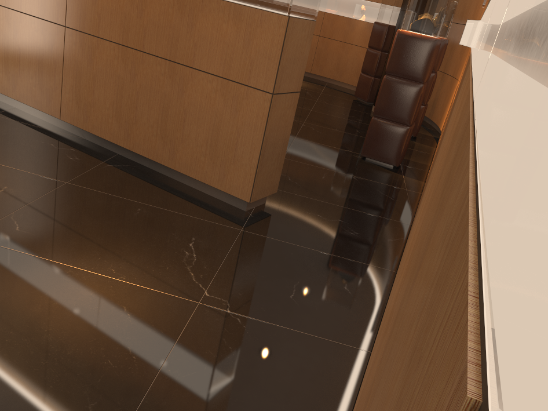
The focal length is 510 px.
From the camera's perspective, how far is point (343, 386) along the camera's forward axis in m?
2.35

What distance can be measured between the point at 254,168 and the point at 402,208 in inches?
67.7

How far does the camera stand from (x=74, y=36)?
440 centimetres

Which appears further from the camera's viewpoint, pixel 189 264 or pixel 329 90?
pixel 329 90

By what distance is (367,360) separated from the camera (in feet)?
8.44

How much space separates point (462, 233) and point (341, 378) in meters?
2.20

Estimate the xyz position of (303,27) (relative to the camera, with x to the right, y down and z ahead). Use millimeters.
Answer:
(202, -1231, 3559)

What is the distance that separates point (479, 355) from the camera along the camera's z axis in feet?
0.65

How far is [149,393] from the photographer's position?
81.1 inches

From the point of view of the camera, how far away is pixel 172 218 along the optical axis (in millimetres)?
3571

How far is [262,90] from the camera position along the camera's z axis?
358cm

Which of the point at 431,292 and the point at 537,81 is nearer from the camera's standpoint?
the point at 537,81

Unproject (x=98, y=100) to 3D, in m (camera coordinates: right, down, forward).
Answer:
(-1.52, -0.91, 4.43)

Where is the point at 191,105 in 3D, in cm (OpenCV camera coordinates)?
(-63, -77, 393)

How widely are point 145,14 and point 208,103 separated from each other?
2.85 ft

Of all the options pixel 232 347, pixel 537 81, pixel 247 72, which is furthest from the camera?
pixel 247 72

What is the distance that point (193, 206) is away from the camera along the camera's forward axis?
12.6ft

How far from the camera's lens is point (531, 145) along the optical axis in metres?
0.24

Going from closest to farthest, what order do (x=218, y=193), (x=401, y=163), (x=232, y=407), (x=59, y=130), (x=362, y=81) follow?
1. (x=232, y=407)
2. (x=218, y=193)
3. (x=59, y=130)
4. (x=401, y=163)
5. (x=362, y=81)

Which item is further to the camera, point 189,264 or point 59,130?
point 59,130

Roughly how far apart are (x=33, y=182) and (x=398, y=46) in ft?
13.1

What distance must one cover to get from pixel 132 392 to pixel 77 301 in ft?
2.20

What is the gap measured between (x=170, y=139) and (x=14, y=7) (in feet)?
6.89
